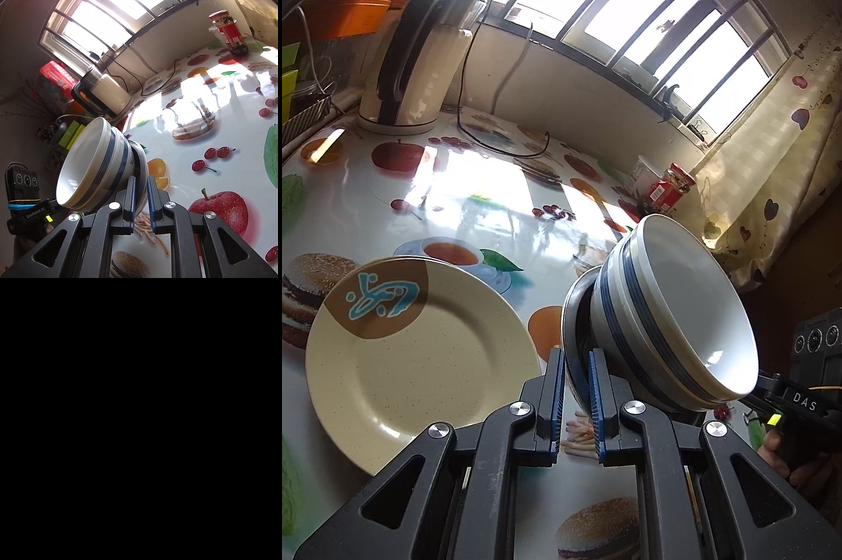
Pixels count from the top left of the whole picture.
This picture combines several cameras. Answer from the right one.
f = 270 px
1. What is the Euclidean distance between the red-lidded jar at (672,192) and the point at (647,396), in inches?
About 18.9 inches
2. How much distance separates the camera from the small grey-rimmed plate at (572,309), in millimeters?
About 137 millimeters
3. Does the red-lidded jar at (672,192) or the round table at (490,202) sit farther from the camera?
The red-lidded jar
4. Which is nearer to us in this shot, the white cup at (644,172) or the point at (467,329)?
The point at (467,329)
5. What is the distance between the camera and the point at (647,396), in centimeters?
About 10.5 centimeters
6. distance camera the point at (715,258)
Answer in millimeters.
About 690 millimeters
